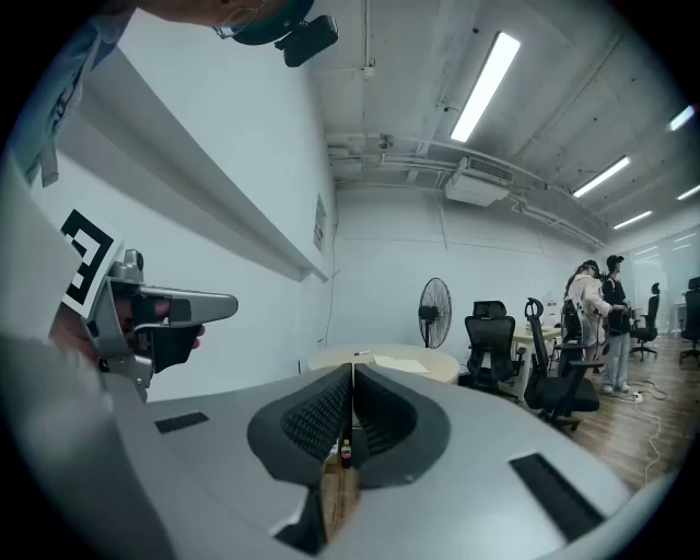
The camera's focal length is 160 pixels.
the surface at (x=421, y=351) distance from lens (cm):
125
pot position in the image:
not found
lens-to-table @ (x=432, y=368) distance (cm):
86
distance from the surface at (x=363, y=176) to the surface at (x=457, y=359) (cm):
338
